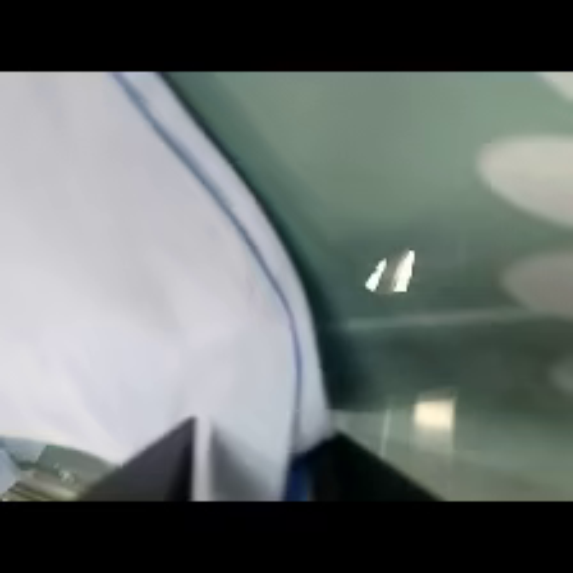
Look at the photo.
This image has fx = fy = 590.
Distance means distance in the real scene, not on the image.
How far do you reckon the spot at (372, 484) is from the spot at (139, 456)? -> approx. 2.3 in
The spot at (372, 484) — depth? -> approx. 5.5 in
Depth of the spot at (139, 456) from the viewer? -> approx. 6.0 in
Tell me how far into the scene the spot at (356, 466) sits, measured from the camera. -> approx. 5.9 in
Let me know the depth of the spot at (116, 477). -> approx. 5.6 in
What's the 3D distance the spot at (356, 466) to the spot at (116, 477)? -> approx. 2.4 in
